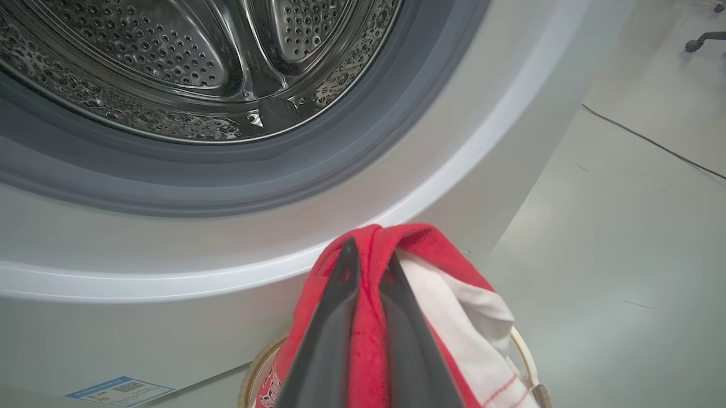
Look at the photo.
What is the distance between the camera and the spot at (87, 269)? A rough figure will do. 18 centimeters
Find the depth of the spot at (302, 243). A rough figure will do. 25 centimeters
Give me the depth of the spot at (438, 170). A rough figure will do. 24 centimeters
